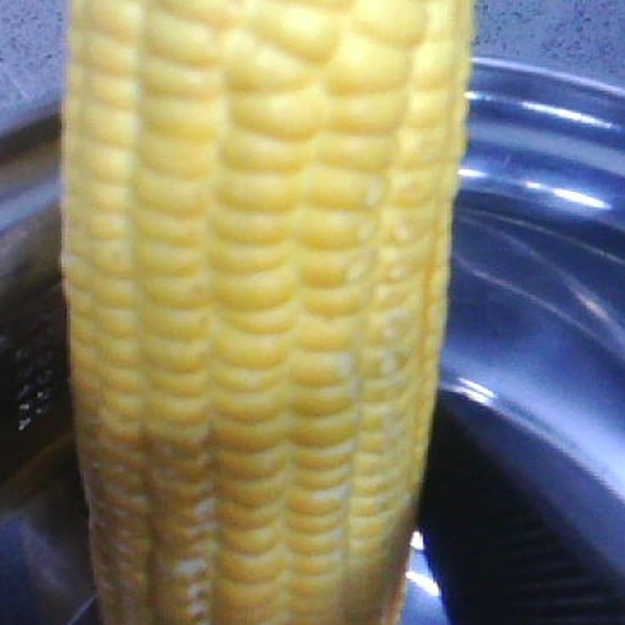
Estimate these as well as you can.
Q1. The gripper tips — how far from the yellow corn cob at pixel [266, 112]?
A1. 0.062 meters

